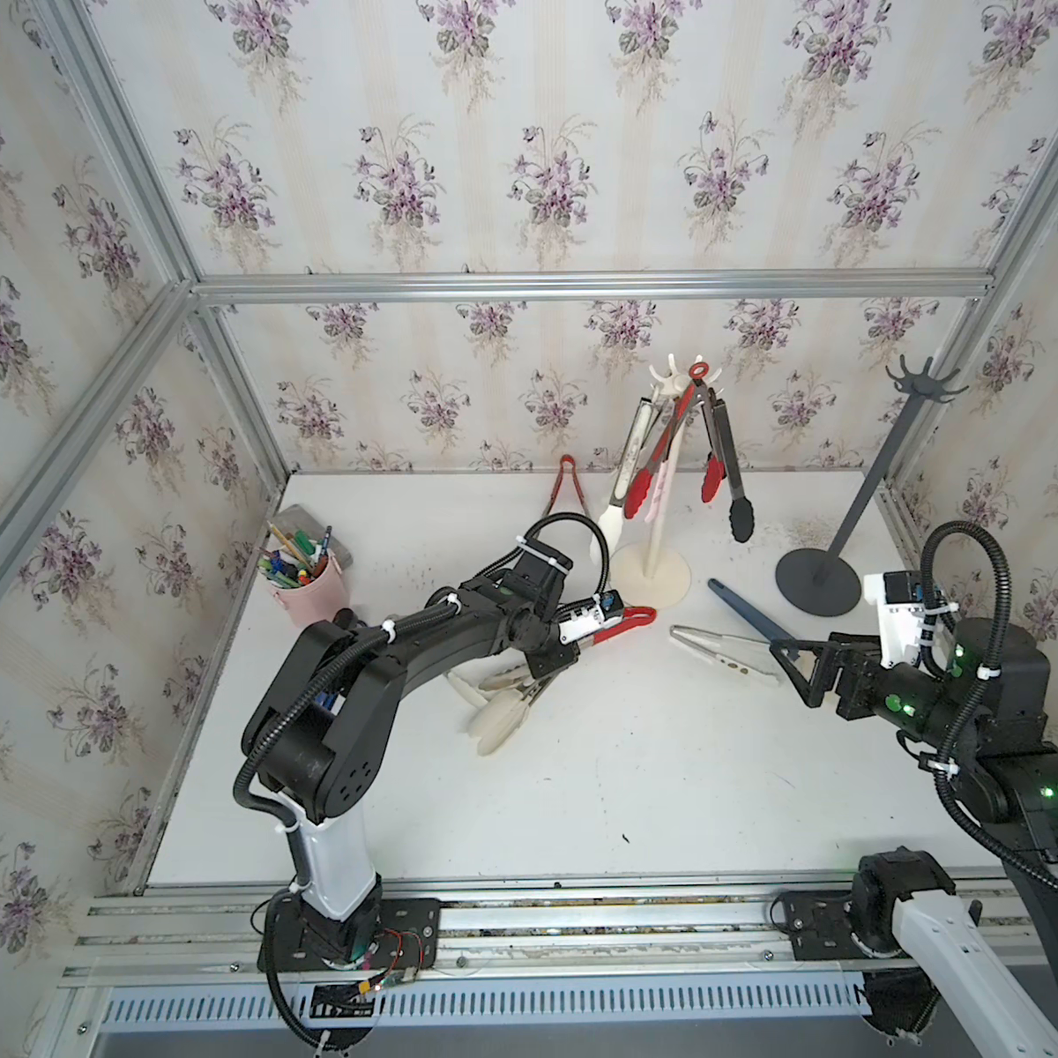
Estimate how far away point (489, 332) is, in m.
1.068
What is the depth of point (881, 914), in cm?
66.9
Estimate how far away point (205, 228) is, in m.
0.911
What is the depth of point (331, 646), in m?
0.505
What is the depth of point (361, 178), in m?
0.877
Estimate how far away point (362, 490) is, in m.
1.237
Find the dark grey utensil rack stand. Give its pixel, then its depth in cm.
(803, 577), 110.4 cm
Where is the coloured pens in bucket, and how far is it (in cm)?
(295, 559), 97.8 cm
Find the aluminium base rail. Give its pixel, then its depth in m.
(701, 951), 0.739 m
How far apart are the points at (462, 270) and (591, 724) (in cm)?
70.4
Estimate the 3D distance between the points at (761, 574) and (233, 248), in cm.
95.8
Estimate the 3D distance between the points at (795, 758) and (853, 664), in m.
0.345
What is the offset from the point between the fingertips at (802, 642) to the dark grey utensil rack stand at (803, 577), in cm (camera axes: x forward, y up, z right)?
40.2, 4.4, 14.6
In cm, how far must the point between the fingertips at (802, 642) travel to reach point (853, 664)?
10.2
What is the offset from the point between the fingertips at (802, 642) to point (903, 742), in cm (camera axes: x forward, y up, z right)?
-10.1, -7.7, 5.8
